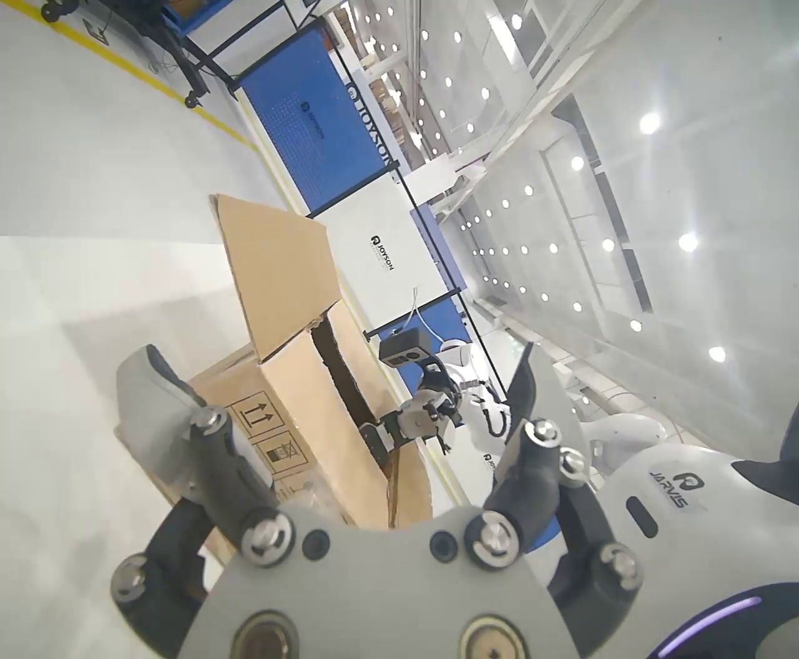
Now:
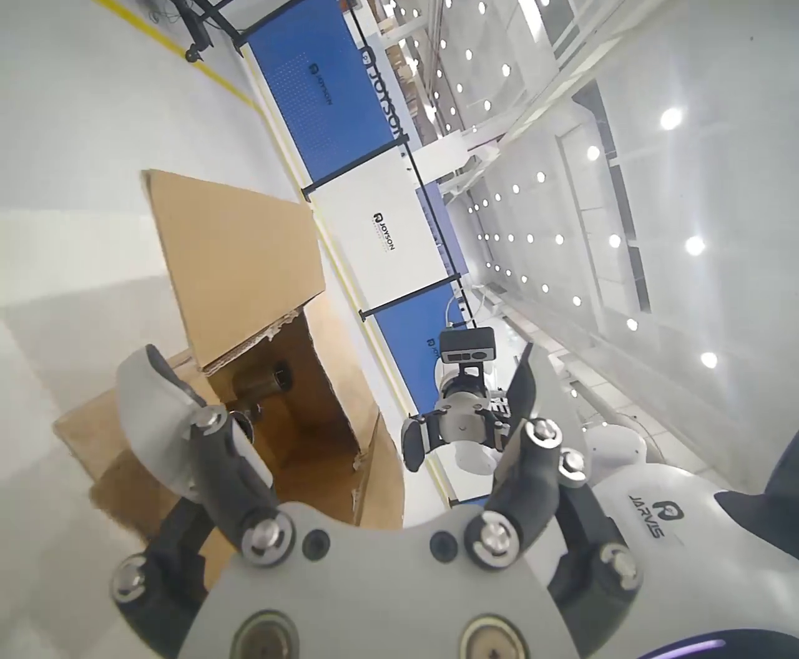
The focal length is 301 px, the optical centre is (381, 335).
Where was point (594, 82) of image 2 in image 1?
[572, 96]
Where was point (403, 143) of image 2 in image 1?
[394, 169]
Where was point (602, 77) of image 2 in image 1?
[579, 90]
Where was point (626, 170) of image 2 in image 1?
[612, 177]
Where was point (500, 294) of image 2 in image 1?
[501, 306]
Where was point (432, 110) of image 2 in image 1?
[417, 136]
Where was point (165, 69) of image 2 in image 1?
[167, 115]
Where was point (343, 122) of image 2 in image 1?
[335, 153]
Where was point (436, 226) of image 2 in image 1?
[432, 245]
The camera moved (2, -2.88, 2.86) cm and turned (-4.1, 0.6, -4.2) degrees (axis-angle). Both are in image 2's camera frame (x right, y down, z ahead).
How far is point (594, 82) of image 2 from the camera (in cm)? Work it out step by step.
Same point in image 1: (572, 96)
Lens distortion: too large to triangulate
Depth by eye ≈ 429.9 cm
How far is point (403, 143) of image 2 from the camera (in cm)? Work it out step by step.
Same point in image 1: (394, 169)
Lens distortion: small
Without the rotation = (394, 169) rotated by (4.1, -0.6, 4.2) degrees = (405, 141)
Shift in x = 405 - 403 = 2 px, too small to triangulate
Depth by eye ≈ 269.4 cm
